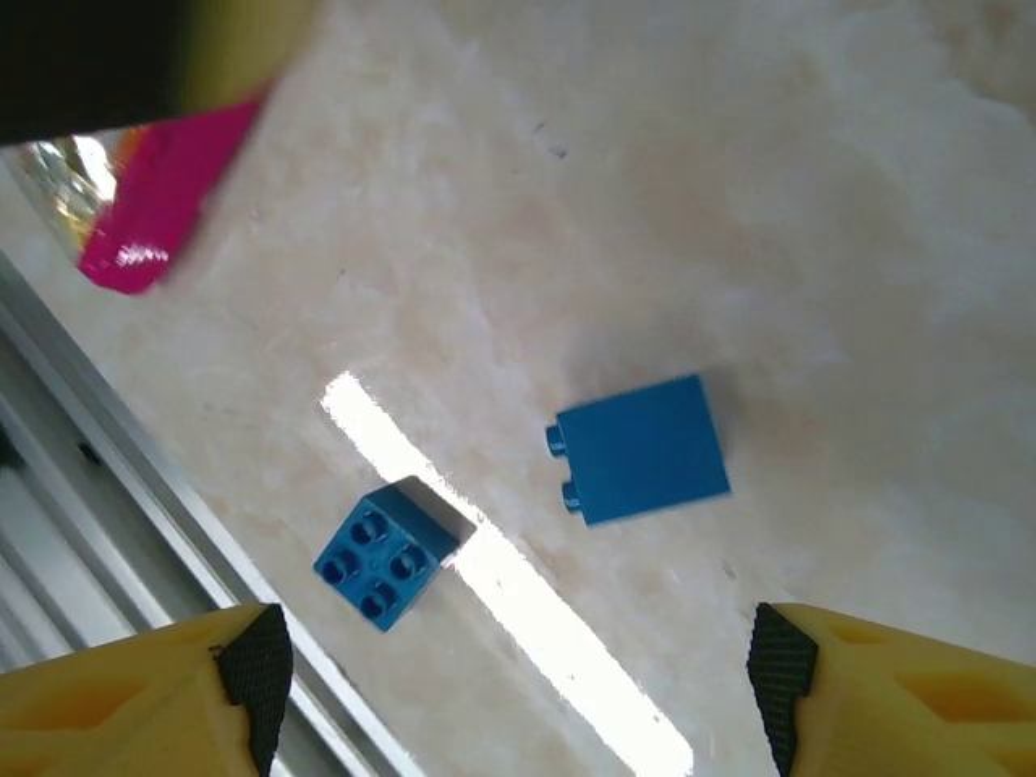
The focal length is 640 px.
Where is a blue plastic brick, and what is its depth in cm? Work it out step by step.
Position in the image: (641, 452)
Endpoints: (572, 471), (714, 432)
Size in pixels = √((714 − 572)² + (471 − 432)²) = 147 px
Real size ≈ 3.8 cm
Distance = focal length × real size ÷ size in pixels = 640 × 3.8 ÷ 147 = 16.5 cm
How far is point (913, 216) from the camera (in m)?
0.174
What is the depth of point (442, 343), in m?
0.208
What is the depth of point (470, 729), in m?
0.213
